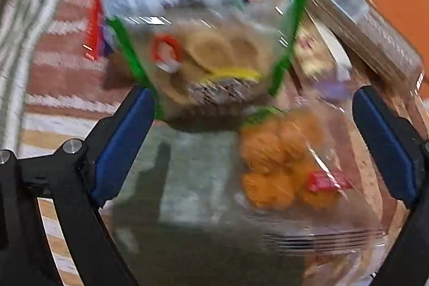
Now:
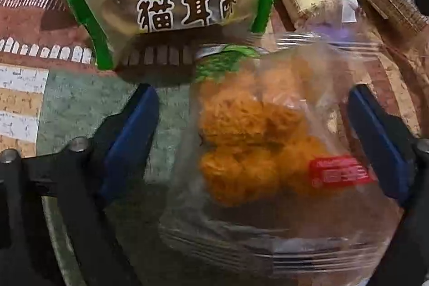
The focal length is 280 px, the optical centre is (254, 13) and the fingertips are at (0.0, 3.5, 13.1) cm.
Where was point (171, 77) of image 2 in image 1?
[210, 125]
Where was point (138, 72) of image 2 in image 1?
[185, 123]
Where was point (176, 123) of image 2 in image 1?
[216, 158]
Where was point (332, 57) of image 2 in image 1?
[331, 112]
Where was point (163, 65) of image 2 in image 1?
[203, 116]
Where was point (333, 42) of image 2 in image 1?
[332, 98]
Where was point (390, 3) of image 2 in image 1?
[377, 62]
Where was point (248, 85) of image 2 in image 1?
[273, 129]
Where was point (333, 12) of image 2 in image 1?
[330, 75]
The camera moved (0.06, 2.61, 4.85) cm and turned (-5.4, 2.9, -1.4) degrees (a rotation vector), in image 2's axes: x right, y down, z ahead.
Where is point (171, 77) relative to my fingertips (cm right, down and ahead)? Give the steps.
In image 1: (210, 125)
Lens distortion: small
With the camera's turn undone = (210, 125) rotated by (5.4, -2.9, 1.4) degrees = (195, 95)
Disparity in x = 195 - 171 = 24 px
Pixels from centre = 195 - 254 = -59 px
Depth = (focal length * move right - pixels from centre * move ahead) / disparity = (280 * 0.06 - (-59) * 4.85) / 24 = (16.8 - (-286.15)) / 24 = 302.95 / 24 = 12.6 cm
Right of the camera ~ -4.0 cm
Down from the camera ~ 3.1 cm
From the fingertips = (right, down, depth) - fingertips = (-4.0, 3.1, 12.6) - (0.0, 3.5, 13.1) = (-4.0, -0.4, -0.5) cm
Between the fingers? maybe
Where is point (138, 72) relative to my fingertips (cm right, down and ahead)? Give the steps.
In image 1: (185, 123)
Lens distortion: significant, but it mostly cancels in the depth
With the camera's turn undone = (185, 123) rotated by (5.4, -2.9, 1.4) degrees = (170, 93)
Disparity in x = 170 - 138 = 32 px
Pixels from centre = 170 - 254 = -84 px
Depth = (focal length * move right - pixels from centre * move ahead) / disparity = (280 * 0.06 - (-84) * 4.85) / 32 = (16.8 - (-407.4)) / 32 = 424.2 / 32 = 13.3 cm
Right of the camera ~ -6.0 cm
Down from the camera ~ 3.0 cm
From the fingertips = (right, down, depth) - fingertips = (-6.0, 3.0, 13.3) - (0.0, 3.5, 13.1) = (-6.0, -0.5, 0.2) cm
Between the fingers? no
